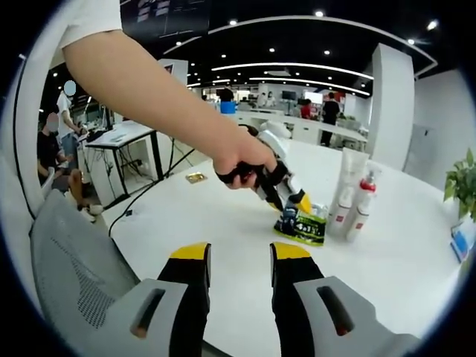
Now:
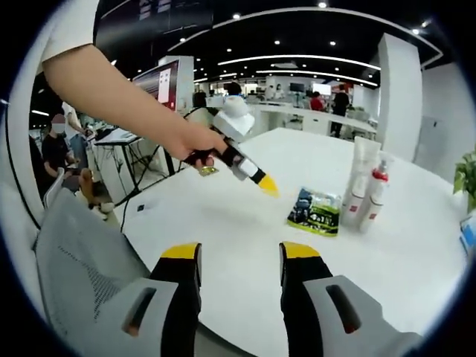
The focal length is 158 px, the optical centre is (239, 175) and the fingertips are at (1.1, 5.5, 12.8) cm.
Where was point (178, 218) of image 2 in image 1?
[167, 224]
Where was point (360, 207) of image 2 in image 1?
[346, 217]
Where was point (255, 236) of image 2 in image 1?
[242, 245]
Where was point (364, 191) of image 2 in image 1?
[351, 201]
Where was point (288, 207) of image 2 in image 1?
[274, 216]
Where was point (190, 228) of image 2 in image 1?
[179, 234]
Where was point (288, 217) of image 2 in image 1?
[274, 226]
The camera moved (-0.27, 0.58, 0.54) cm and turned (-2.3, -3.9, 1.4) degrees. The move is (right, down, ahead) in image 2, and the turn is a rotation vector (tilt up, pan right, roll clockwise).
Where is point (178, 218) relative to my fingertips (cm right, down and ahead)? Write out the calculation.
Same point in image 1: (167, 224)
Lens distortion: too large to triangulate
Estimated depth: about 33.4 cm
Right of the camera: about -14.1 cm
Down from the camera: about 9.9 cm
From the fingertips = (right, down, depth) - fingertips = (-14.1, 9.9, 33.4) - (1.1, 5.5, 12.8) = (-15.2, 4.4, 20.6) cm
Would closing now pinch that exact spot? no
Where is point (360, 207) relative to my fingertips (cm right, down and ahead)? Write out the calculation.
Same point in image 1: (346, 217)
Lens distortion: too large to triangulate
Estimated depth: about 24.5 cm
Right of the camera: about 24.5 cm
Down from the camera: about 6.6 cm
From the fingertips = (right, down, depth) - fingertips = (24.5, 6.6, 24.5) - (1.1, 5.5, 12.8) = (23.4, 1.1, 11.7) cm
Would closing now pinch that exact spot? no
